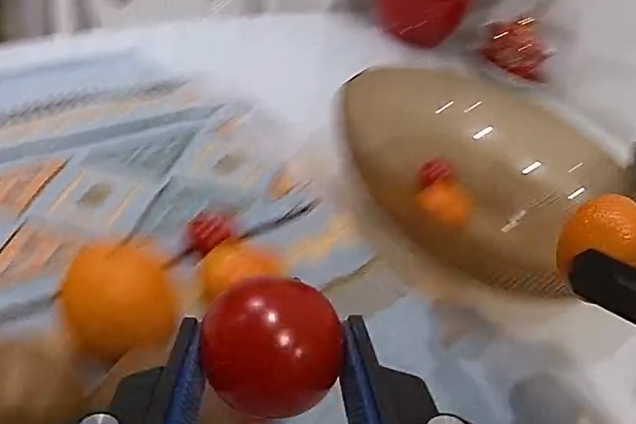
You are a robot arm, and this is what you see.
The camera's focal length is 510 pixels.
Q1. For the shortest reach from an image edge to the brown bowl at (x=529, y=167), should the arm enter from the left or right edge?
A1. Right.

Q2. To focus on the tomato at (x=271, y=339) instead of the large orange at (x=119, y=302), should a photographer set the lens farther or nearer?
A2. Nearer.

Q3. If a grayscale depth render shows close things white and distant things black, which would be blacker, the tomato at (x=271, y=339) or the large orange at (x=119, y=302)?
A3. The large orange.

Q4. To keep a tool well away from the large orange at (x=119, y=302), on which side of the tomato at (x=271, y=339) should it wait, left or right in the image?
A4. Right.

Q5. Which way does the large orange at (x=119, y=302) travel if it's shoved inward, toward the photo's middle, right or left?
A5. Right.

